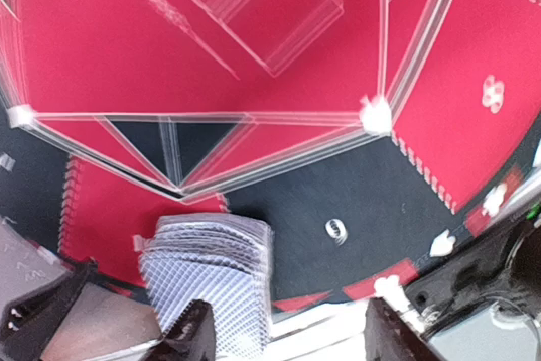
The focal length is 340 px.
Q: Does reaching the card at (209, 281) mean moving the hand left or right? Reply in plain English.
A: For alignment with the card at (209, 281), the direction of travel is left.
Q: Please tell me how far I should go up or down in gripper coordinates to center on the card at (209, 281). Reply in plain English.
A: For the arm to point straight at the card at (209, 281), its up/down shift in the gripper's own frame is 44 mm down.
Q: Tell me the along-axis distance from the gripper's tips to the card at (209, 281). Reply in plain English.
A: The forward distance from the fingertips along the gripper's axis to the card at (209, 281) is 52 mm.
